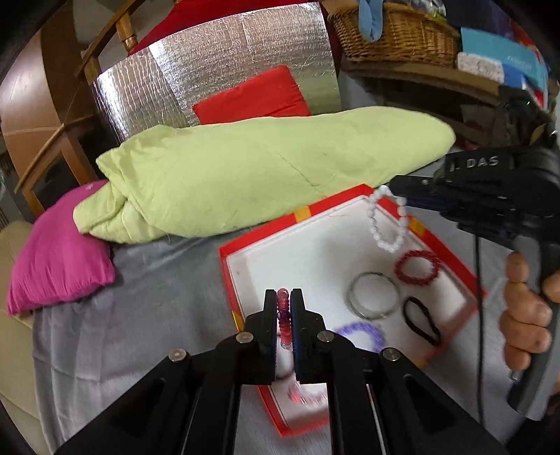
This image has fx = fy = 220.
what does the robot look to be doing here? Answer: sorting bracelets or bands on a tray
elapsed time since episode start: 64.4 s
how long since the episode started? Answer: It's been 64.4 s since the episode started.
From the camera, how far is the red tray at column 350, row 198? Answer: roughly 13.5 inches
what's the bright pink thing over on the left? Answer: a pillow
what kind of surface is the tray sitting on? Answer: a bed with a grey sheet
